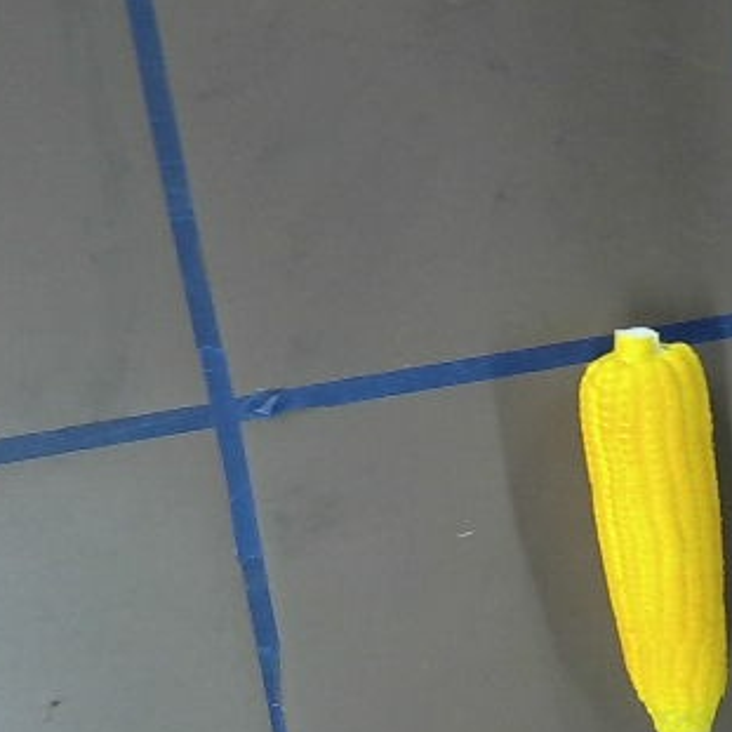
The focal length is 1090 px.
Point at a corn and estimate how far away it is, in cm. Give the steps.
Position in the image: (646, 401)
Edge pixels: (602, 554), (722, 543)
Span in the image = √((722 - 602)² + (554 - 543)²) = 121 px
Actual span ≈ 4.7 cm
Depth = focal length × actual span / span in the image = 1090 × 4.7 / 121 = 42.3 cm
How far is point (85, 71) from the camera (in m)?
0.407
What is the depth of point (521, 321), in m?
0.444
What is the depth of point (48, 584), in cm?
45.1
